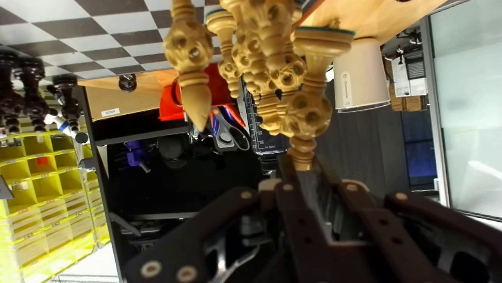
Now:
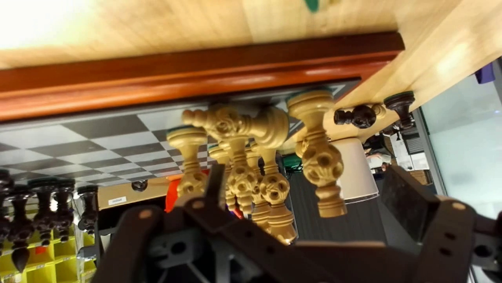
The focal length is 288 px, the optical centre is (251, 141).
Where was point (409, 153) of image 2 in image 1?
[409, 78]
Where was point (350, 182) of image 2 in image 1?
[361, 89]
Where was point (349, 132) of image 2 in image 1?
[369, 27]
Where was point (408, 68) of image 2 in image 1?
out of view
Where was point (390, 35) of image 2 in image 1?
out of view
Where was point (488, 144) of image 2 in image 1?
[492, 70]
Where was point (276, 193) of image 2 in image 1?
[290, 77]
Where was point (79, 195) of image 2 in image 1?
[55, 86]
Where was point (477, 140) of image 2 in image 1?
[483, 64]
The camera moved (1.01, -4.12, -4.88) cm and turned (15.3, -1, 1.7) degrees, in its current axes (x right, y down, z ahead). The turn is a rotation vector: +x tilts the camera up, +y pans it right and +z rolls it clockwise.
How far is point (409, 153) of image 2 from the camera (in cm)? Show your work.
Same point in image 1: (409, 78)
Lens distortion: small
With the camera's turn undone = (409, 78) rotated by (-15.3, 1, -1.7) degrees = (411, 151)
Parallax in x = 411 − 409 = 2 px, too small to triangulate
Depth by eye ≈ 497.5 cm
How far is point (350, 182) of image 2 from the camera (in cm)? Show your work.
Same point in image 1: (361, 89)
Lens distortion: small
With the camera's turn undone = (361, 89) rotated by (-15.3, 1, -1.7) degrees = (365, 163)
Parallax in y = 163 − 182 = -19 px
Pixels from centre = 163 − 141 = 22 px
Depth = (focal length × move down − pixels from centre × move ahead) / parallax = (288 × (-4.12) − 22 × (-4.88)) / (-19) = (-1186.56 − (-107.36)) / (-19) = -1079.2 / (-19) = 56.8 cm
